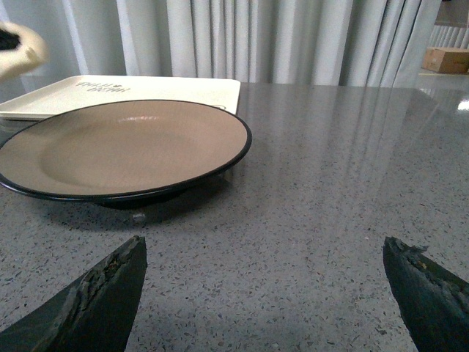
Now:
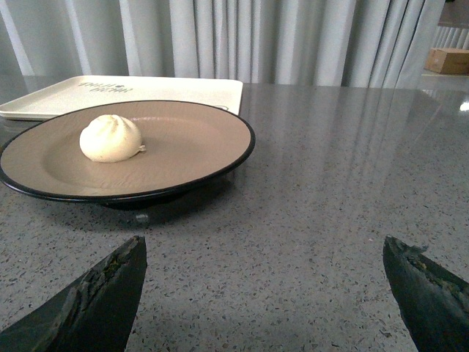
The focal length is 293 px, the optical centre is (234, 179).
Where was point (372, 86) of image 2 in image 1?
[370, 85]
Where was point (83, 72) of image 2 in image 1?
[80, 72]
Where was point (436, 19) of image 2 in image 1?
[433, 18]
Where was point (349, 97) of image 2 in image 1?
[347, 96]
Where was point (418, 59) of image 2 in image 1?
[415, 58]
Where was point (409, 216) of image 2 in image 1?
[405, 214]
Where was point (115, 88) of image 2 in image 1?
[112, 88]
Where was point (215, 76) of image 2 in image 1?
[212, 75]
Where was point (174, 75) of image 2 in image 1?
[171, 74]
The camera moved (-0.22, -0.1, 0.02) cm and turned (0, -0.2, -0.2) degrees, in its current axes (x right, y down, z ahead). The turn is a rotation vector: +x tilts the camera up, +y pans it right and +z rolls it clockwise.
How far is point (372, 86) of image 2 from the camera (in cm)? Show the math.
Match in image 1: (370, 85)
Lens distortion: small
Corrected for the turn = (370, 85) rotated by (0, 0.2, 0.2) degrees = (372, 85)
Shift in y = 85 − 86 = -1 px, too small to triangulate
Depth by eye ≈ 70.2 cm
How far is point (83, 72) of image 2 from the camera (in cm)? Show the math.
Match in image 1: (80, 72)
Lens distortion: small
Corrected for the turn = (80, 72) rotated by (0, 0.2, 0.2) degrees = (82, 72)
Shift in x = 82 − 83 = -1 px, too small to triangulate
Depth by eye ≈ 70.5 cm
